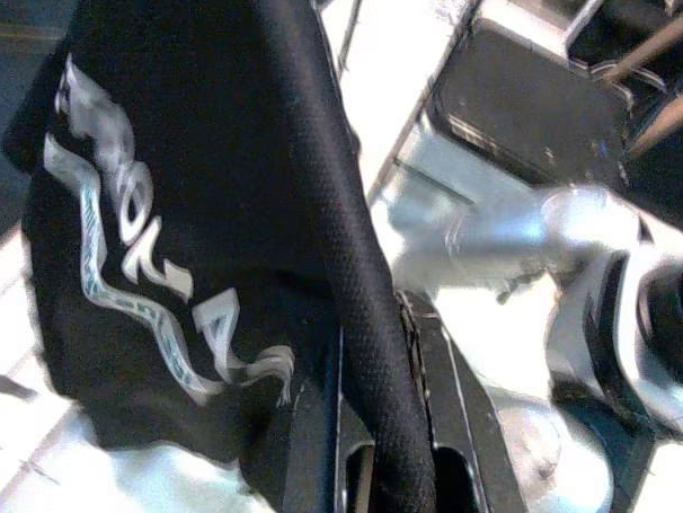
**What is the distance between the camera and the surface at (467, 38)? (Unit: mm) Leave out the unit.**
913

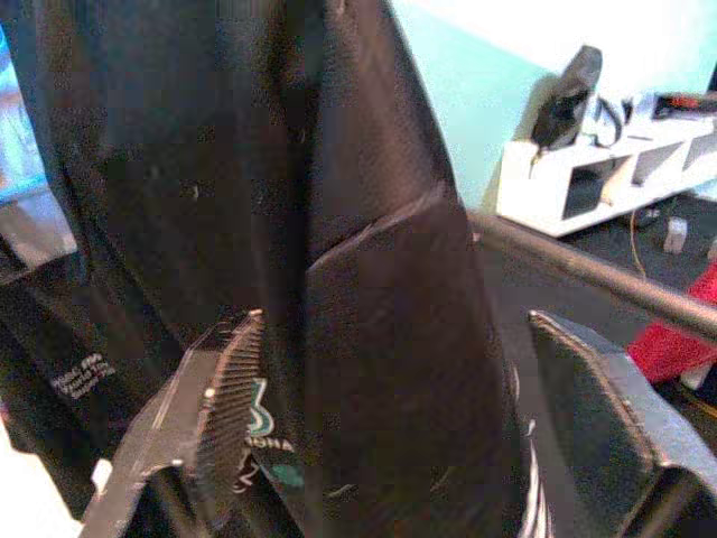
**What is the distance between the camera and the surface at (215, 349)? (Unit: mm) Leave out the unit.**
91

